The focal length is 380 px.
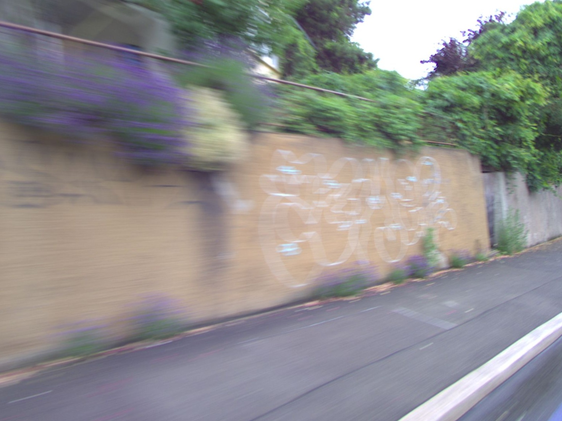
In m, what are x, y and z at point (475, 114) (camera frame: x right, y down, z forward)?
(4.53, -2.15, 8.73)

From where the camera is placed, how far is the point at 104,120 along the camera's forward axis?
337 centimetres

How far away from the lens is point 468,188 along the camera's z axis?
27.5 feet

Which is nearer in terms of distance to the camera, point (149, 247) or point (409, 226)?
point (149, 247)

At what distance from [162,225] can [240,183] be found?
1043 millimetres

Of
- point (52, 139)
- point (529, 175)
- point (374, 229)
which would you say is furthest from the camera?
point (529, 175)

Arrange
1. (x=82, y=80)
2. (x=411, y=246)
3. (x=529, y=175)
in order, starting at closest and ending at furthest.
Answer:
1. (x=82, y=80)
2. (x=411, y=246)
3. (x=529, y=175)

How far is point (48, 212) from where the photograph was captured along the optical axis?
10.4ft

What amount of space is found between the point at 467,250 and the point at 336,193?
153 inches

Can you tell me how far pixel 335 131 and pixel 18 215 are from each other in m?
4.10

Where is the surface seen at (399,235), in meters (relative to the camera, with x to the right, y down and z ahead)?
(2.03, 0.41, 6.49)

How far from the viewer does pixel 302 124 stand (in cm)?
524

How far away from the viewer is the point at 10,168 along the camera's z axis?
9.79 ft

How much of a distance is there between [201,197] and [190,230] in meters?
0.37

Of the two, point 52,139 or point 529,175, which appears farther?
point 529,175

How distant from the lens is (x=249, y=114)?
4201mm

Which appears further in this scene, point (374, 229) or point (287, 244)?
point (374, 229)

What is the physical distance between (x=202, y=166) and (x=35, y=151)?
59.6 inches

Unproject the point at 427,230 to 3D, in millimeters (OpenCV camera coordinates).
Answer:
(2735, 358, 7074)

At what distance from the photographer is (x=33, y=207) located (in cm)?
307

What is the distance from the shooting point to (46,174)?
3132mm

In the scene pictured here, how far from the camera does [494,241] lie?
360 inches

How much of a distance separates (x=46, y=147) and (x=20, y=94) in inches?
20.5
